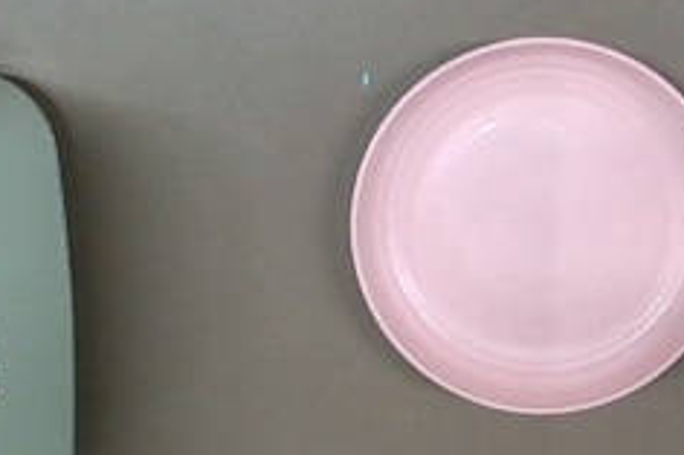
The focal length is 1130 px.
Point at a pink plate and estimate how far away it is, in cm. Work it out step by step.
Pixel: (546, 224)
Edge pixels: (543, 39), (543, 412)
Span in the image = 412 - 39 = 373 px
Actual span ≈ 20.0 cm
Depth = focal length · actual span / span in the image = 1130 · 20.0 / 373 = 60.6 cm
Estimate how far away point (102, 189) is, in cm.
61.1
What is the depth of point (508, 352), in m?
0.614
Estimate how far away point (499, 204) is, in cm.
60.4
